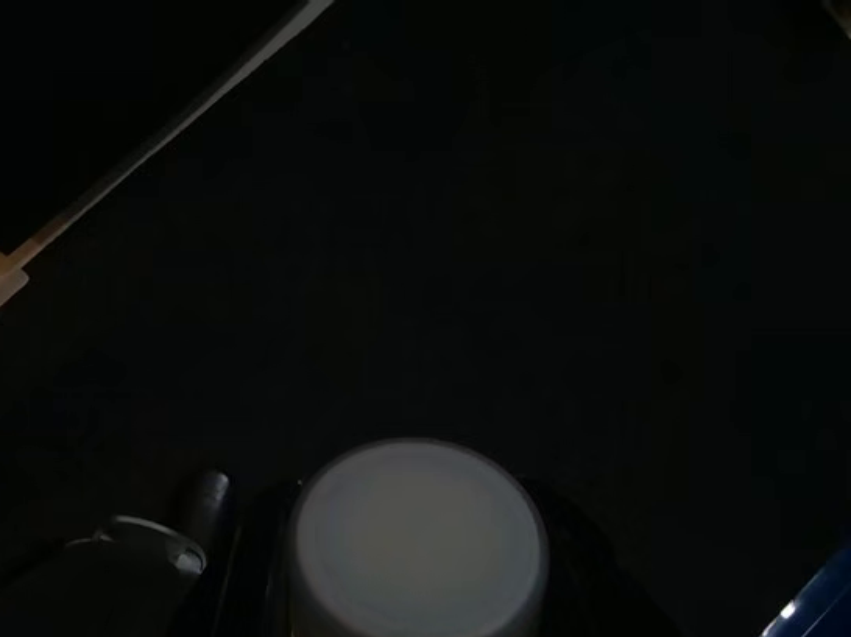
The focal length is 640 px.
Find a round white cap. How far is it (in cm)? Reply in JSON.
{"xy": [418, 547], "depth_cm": 7.9}
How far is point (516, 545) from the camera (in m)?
0.08
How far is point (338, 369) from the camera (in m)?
0.57
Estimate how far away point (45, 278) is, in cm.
55.3
